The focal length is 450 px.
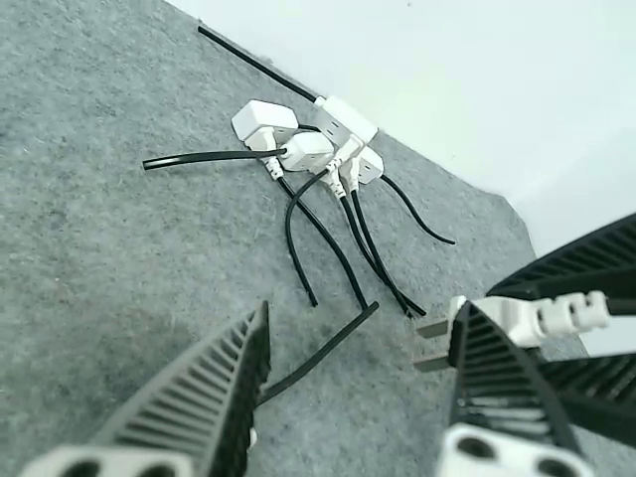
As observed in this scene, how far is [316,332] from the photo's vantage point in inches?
11.46

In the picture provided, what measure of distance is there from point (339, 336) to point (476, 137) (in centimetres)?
45.2

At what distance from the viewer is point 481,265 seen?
1.751 feet

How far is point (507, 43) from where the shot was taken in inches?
20.55

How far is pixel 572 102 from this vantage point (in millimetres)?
622

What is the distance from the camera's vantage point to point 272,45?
46.0 cm

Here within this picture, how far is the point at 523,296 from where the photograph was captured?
134mm

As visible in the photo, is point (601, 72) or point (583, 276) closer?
point (583, 276)

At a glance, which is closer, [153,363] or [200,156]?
[153,363]

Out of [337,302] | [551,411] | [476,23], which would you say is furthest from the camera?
[476,23]

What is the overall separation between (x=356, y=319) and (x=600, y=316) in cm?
20.7

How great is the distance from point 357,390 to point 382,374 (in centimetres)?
3.2

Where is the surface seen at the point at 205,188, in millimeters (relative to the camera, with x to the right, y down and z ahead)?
(-74, -34, 298)

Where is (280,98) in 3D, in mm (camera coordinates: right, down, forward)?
(-35, -137, 438)

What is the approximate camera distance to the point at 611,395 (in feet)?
0.333

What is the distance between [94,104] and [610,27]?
57.9 centimetres

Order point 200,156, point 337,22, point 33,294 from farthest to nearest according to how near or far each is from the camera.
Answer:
point 337,22 > point 200,156 > point 33,294

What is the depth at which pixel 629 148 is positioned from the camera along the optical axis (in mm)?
656

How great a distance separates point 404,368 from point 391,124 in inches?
13.79

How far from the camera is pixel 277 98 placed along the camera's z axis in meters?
0.433

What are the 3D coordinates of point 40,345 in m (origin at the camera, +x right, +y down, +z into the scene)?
(-0.113, 0.043, 0.183)

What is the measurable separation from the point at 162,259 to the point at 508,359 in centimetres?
19.7

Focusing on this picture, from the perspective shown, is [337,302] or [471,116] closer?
[337,302]
